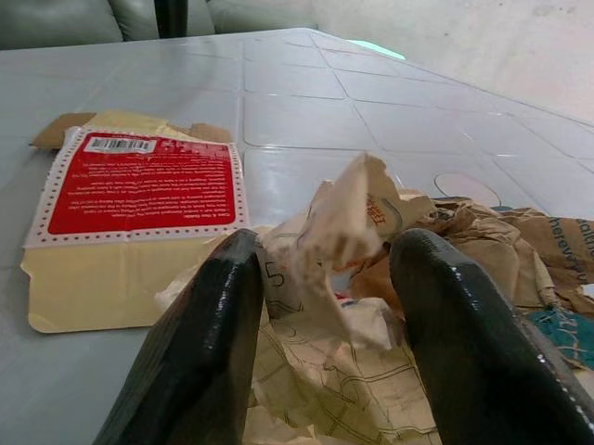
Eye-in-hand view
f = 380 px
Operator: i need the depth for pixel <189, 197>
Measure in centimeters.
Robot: Roughly 17.3 centimeters.
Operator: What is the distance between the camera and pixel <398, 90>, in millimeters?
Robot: Roughly 465 millimeters.
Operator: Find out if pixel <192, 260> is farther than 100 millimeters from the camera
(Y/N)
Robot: Y.
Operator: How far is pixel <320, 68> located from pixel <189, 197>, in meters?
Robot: Roughly 0.363 meters.
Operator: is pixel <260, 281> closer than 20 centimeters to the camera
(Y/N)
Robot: Y.
